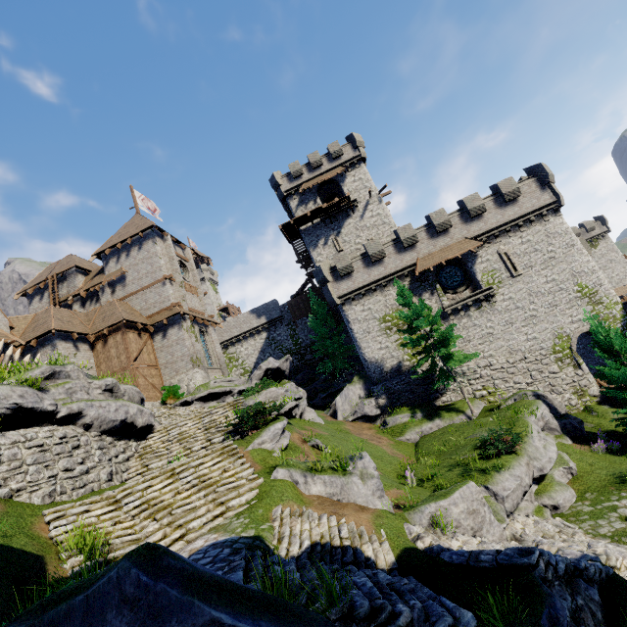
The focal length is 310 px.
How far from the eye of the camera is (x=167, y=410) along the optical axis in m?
21.2

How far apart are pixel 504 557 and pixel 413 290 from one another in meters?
22.1

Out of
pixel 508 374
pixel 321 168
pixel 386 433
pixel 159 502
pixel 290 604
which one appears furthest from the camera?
pixel 321 168

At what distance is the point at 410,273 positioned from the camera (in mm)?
27203

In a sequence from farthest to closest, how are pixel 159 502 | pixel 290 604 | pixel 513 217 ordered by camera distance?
pixel 513 217, pixel 159 502, pixel 290 604

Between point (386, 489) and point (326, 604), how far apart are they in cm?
825

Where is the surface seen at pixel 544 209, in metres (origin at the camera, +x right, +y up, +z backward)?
(18.96, 8.58, -25.77)

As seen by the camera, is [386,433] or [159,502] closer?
[159,502]

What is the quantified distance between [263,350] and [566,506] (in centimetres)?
3419

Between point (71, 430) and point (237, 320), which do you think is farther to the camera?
point (237, 320)

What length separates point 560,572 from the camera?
6.31m

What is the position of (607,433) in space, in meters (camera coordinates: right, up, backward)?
(17.48, -7.12, -18.61)

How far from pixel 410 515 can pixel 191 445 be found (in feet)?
31.2

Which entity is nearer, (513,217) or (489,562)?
(489,562)

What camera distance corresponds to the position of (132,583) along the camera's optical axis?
11.1 feet

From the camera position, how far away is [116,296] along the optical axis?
28.9 meters

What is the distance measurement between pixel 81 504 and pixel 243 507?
472 cm

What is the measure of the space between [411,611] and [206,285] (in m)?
72.8

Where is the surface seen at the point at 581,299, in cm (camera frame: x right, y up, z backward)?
(2069, 110, -2420)

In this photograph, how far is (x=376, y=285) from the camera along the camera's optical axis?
2734 cm

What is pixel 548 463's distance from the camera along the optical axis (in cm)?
1417

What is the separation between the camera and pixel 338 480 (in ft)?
33.8

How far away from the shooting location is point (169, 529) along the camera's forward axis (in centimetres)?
845
